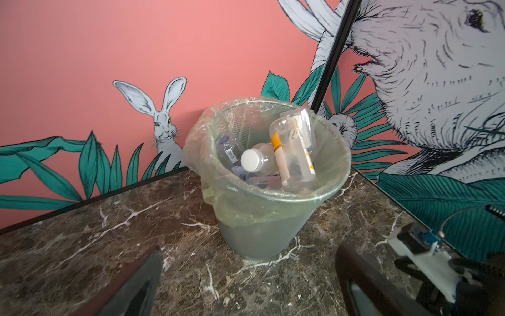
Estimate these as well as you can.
fingertips → the orange-labelled bottle located at x=295, y=153: 23 cm.
